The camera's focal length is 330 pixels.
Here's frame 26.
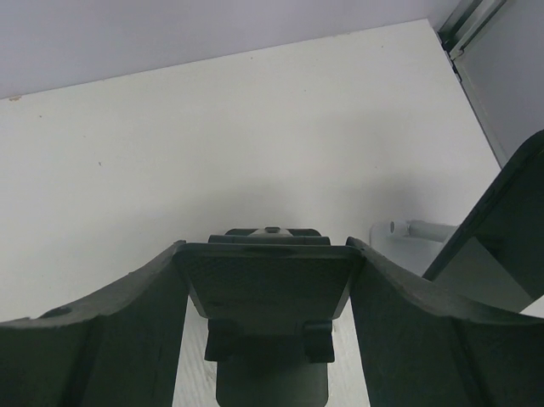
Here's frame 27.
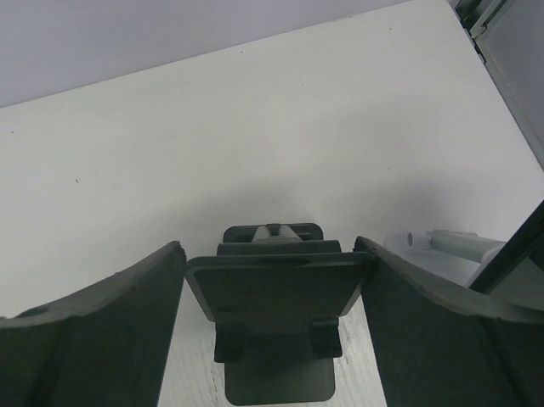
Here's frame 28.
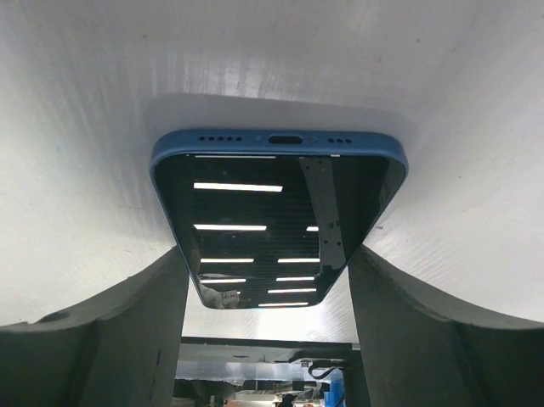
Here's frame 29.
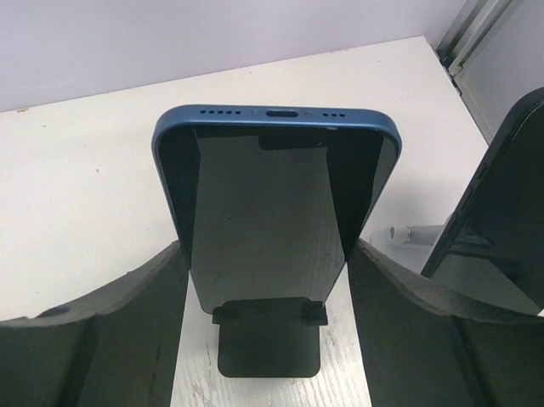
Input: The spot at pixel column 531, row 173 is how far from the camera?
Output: Around 4.9 inches.
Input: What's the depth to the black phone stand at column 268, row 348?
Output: Around 9.0 inches.
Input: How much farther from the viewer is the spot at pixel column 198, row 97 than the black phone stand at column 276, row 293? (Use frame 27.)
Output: Around 5.4 inches.
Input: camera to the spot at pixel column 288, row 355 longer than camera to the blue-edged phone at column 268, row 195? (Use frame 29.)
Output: Yes.
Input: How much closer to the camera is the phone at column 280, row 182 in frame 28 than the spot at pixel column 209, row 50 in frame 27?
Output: 7.3 inches.
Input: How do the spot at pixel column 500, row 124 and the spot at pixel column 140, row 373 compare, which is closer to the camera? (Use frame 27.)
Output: The spot at pixel column 140, row 373.
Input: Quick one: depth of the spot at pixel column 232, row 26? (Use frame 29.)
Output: Around 11.0 inches.
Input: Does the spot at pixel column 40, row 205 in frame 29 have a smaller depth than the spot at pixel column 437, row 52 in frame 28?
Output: No.
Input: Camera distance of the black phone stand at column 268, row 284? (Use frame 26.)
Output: Around 5.4 inches.
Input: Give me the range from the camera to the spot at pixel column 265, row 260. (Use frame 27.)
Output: Around 4.3 inches.
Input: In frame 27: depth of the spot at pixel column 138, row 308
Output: Around 3.9 inches.
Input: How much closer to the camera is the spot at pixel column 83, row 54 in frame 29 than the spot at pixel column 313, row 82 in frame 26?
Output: 1.8 inches.
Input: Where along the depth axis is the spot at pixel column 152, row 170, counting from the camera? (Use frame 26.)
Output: Around 10.9 inches.
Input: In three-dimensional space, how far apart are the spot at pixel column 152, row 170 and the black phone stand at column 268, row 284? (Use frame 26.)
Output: Around 7.2 inches.
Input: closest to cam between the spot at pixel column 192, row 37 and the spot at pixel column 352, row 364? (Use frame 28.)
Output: The spot at pixel column 192, row 37.
